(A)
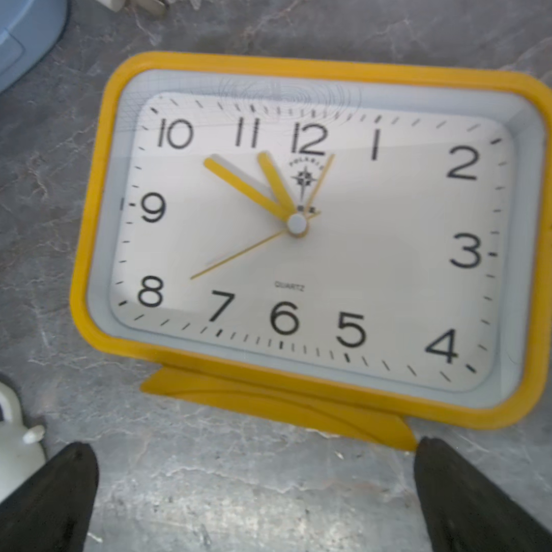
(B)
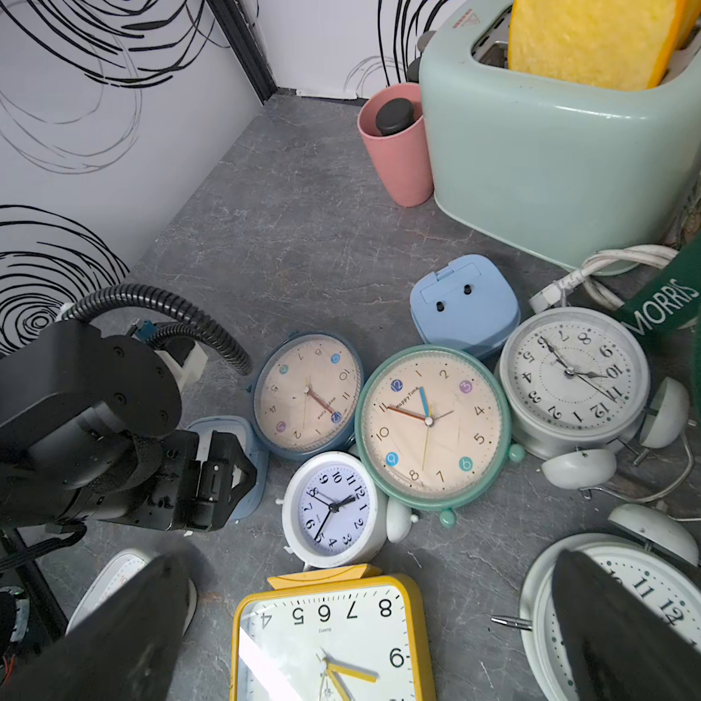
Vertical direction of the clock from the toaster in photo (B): down
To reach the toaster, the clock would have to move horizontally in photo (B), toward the right.
